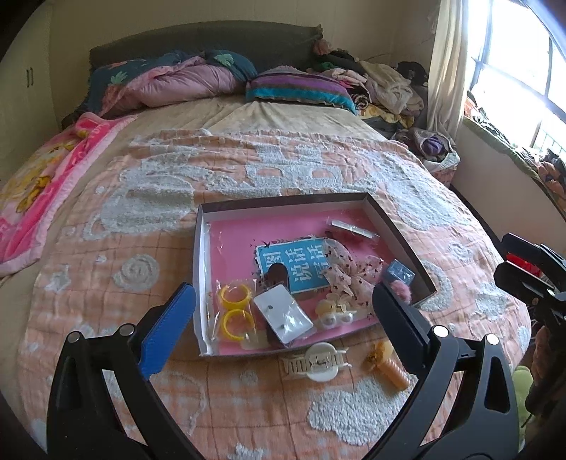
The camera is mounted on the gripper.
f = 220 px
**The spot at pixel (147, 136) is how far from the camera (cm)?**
The depth of the spot at pixel (147, 136) is 59 centimeters.

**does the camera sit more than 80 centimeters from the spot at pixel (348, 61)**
Yes

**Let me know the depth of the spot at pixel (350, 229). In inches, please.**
Along the camera's viewing axis, the spot at pixel (350, 229) is 13 inches out.

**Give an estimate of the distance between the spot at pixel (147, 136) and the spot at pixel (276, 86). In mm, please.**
The spot at pixel (147, 136) and the spot at pixel (276, 86) sit about 691 millimeters from each other.

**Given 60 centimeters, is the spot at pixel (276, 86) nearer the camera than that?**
No

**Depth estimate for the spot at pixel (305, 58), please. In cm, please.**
From where the picture was taken, the spot at pixel (305, 58) is about 149 centimeters away.

